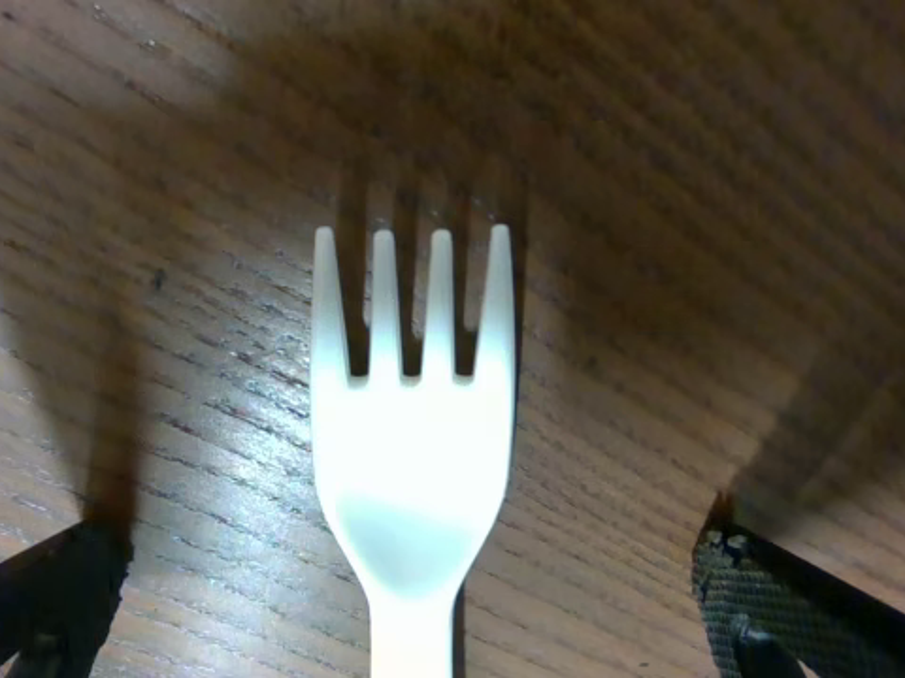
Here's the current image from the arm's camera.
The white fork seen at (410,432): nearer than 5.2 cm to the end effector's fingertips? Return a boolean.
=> True
